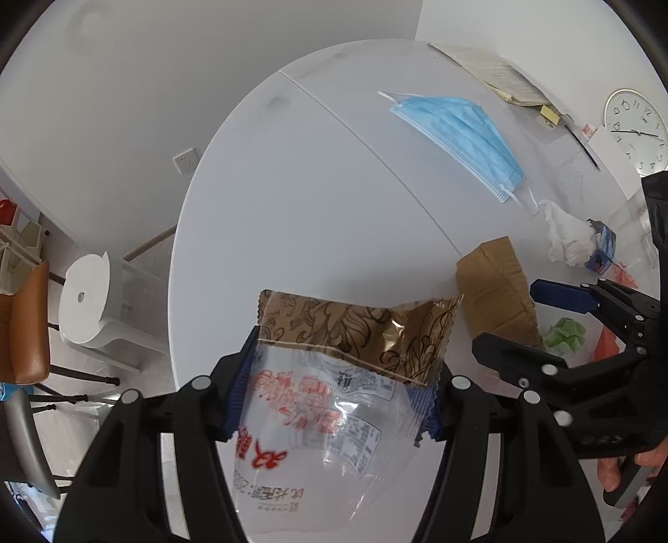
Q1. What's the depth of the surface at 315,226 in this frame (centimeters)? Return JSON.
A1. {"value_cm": 18.8}

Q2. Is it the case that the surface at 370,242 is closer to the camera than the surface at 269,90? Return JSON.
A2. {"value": true}

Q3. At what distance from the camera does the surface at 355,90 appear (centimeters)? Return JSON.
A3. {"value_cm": 27.7}

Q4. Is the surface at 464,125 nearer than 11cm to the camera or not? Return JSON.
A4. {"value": false}

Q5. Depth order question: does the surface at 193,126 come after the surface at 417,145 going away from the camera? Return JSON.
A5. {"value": true}

